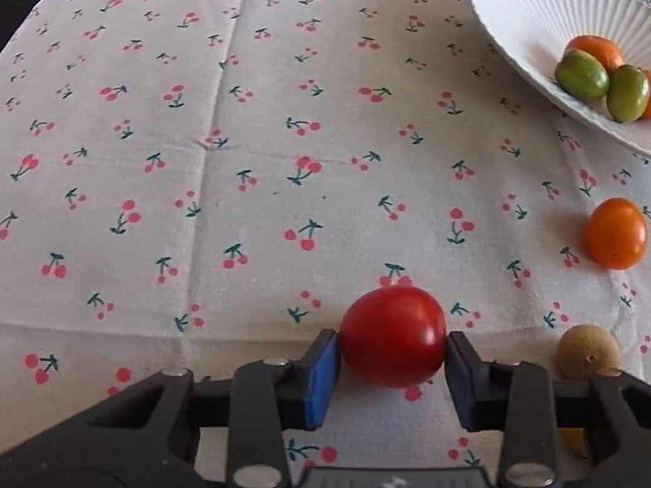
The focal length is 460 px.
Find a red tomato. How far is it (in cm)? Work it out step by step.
Location: (393, 331)
Opposite edges: (339, 332), (445, 340)
Apparent size = sqrt((445 - 339)^2 + (340 - 332)^2) = 106 px
Real size ≈ 3.4 cm
Distance = focal length * real size / apparent size = 460 * 3.4 / 106 = 14.8 cm
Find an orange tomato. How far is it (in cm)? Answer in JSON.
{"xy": [615, 227], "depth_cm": 20.3}
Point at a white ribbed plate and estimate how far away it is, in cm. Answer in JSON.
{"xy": [531, 9], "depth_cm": 29.8}
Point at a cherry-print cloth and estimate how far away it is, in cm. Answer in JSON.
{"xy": [197, 155], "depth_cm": 21.0}
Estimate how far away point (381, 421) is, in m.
0.162
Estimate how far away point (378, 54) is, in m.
0.271
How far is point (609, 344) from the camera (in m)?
0.169
